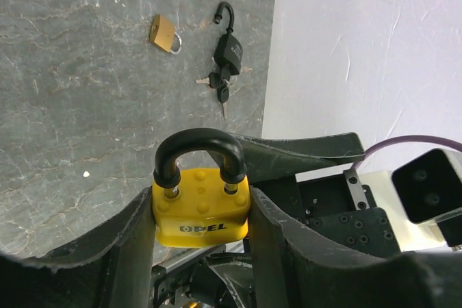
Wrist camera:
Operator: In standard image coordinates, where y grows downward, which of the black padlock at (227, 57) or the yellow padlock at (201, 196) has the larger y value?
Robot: The yellow padlock.
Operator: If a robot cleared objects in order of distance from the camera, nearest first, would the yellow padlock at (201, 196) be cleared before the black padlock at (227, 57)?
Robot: Yes.
